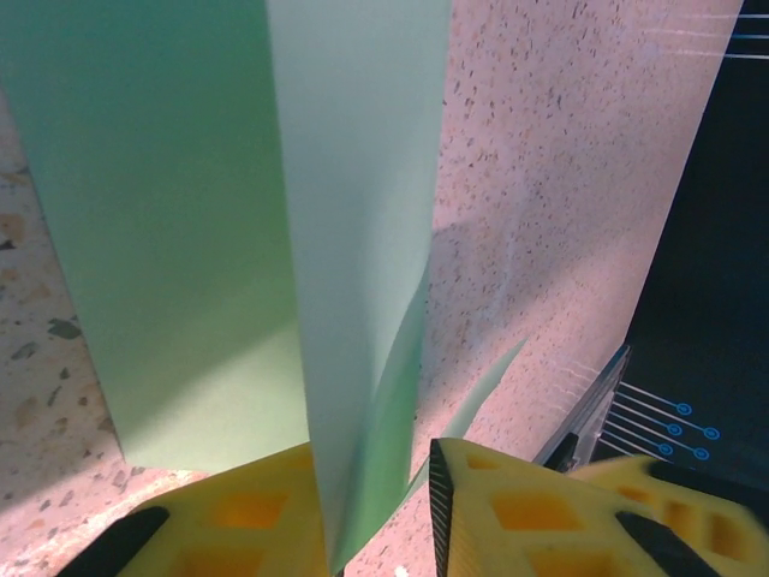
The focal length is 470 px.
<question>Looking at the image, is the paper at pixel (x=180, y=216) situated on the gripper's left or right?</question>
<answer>Left.</answer>
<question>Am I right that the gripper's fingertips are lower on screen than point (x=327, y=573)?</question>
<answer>No.</answer>
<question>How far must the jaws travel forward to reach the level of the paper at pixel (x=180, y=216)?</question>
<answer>About 0.8 cm.</answer>
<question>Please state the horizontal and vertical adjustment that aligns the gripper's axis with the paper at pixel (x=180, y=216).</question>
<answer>3.6 cm to the left and 4.8 cm up.</answer>
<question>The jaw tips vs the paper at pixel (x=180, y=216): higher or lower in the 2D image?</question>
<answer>Lower.</answer>
